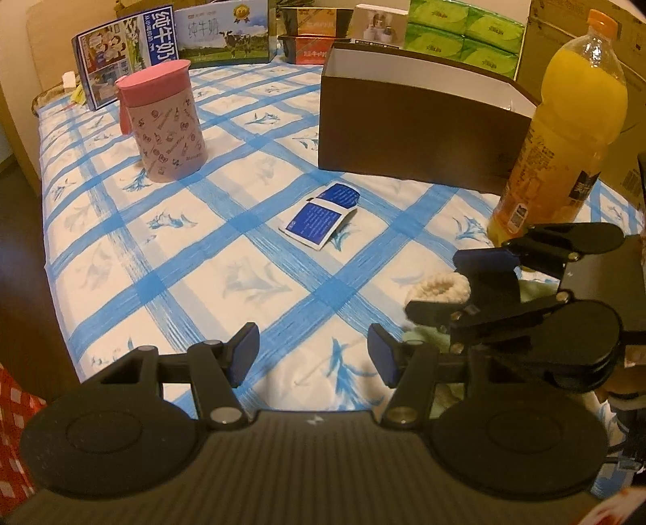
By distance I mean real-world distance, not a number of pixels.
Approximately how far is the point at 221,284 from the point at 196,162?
0.189 metres

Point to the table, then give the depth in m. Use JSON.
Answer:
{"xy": [161, 250], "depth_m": 0.262}

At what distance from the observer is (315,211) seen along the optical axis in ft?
0.957

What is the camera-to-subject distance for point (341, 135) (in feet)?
1.026

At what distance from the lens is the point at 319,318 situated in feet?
0.739

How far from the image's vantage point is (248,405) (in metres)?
0.179

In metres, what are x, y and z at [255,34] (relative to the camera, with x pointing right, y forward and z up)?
(-0.161, 0.645, 0.598)

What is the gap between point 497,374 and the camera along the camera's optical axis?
77mm

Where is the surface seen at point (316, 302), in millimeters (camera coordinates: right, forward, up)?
(1, 235, -37)

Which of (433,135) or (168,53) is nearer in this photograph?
(433,135)

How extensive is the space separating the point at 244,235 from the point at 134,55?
2.260ft

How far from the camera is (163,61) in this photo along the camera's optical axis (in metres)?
0.620

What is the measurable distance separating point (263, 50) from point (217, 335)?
30.87 inches

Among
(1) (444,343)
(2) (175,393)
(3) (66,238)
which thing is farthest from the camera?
(3) (66,238)

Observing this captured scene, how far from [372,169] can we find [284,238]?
0.472 feet

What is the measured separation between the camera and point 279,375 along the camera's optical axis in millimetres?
195

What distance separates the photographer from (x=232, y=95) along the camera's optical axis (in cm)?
52.3

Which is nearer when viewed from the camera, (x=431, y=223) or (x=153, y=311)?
(x=153, y=311)
